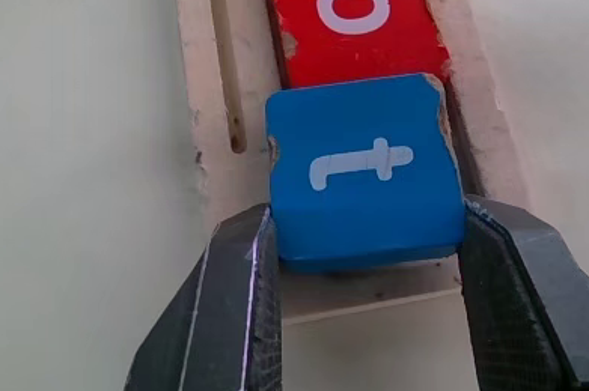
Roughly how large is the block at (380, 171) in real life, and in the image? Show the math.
Real size ≈ 3.0 cm
Edge pixels: (270, 186), (454, 162)
Apparent size = √((454 − 270)² + (186 − 162)²) = 186 px
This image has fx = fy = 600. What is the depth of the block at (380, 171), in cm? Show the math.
Depth = focal length × real size / apparent size = 600 × 3.0 / 186 = 9.7 cm
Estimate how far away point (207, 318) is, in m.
0.067
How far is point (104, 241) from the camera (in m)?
0.108
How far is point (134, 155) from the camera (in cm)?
11.4
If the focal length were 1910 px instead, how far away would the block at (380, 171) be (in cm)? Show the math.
Depth = focal length × real size / apparent size = 1910 × 3.0 / 186 = 30.8 cm
